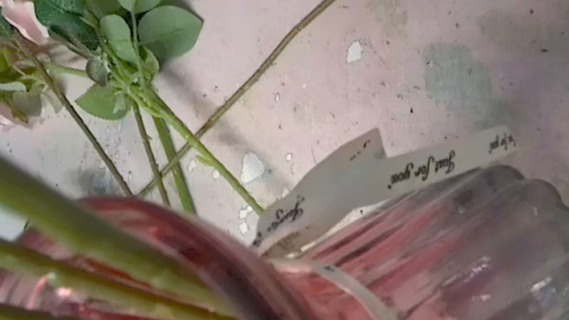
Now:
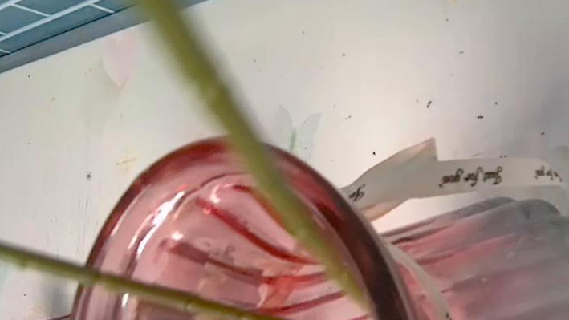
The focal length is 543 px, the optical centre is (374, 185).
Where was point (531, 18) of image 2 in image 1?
out of view
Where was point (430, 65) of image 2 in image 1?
out of view
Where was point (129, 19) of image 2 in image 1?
out of view
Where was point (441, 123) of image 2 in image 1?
out of view
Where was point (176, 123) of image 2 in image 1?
out of view
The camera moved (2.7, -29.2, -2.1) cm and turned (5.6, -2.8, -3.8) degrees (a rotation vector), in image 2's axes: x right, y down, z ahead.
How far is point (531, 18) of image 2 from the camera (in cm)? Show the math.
Match in image 1: out of view, so can't triangulate
Estimated depth ≈ 29.9 cm
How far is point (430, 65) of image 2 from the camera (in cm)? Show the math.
Match in image 1: out of view, so can't triangulate
Estimated depth ≈ 33.0 cm
